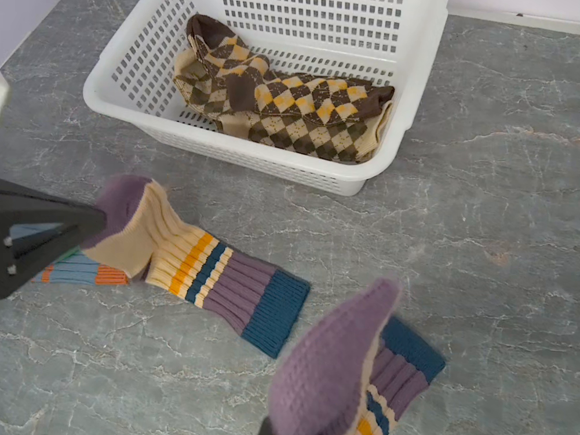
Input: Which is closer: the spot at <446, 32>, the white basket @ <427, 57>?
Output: white basket @ <427, 57>
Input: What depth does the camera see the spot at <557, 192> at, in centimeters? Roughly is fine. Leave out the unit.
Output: 40
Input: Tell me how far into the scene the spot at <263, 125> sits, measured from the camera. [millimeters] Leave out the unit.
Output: 472
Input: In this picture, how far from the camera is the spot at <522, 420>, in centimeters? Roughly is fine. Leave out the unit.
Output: 32
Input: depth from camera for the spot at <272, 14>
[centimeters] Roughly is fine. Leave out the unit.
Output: 52
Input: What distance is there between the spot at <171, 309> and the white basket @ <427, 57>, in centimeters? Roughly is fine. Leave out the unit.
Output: 35
